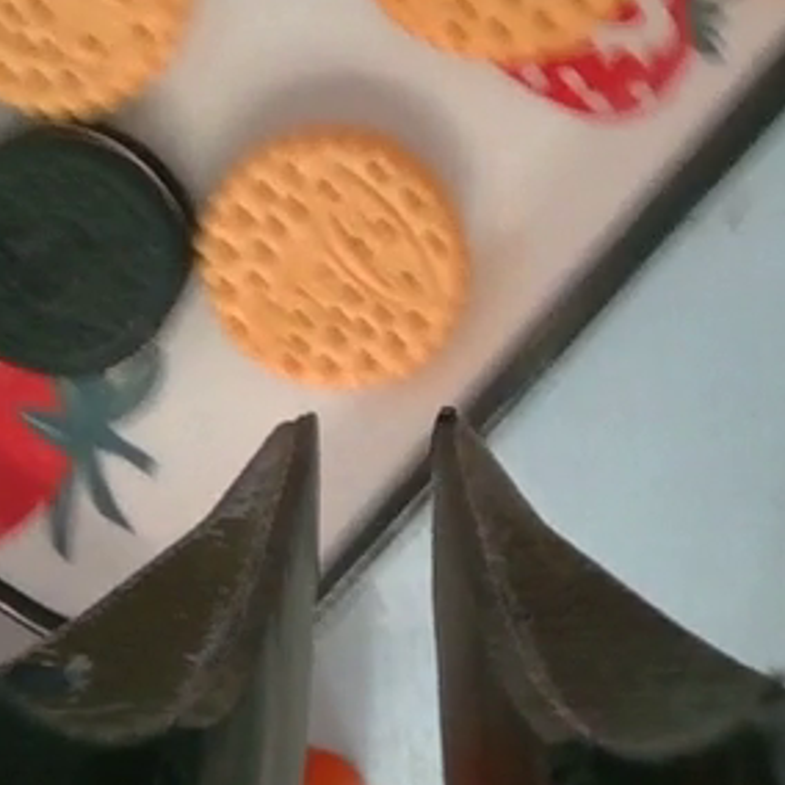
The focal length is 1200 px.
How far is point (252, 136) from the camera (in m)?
0.214
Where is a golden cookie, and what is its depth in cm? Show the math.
Location: (330, 258)
Edges: (202, 278), (464, 241)
Size in pixels = sqrt((464 - 202)^2 + (278 - 241)^2) = 265 px
True size: about 4.7 cm
Depth = focal length * true size / size in pixels = 1200 * 4.7 / 265 = 21.3 cm
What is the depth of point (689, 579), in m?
0.248
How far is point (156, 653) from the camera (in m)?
0.080
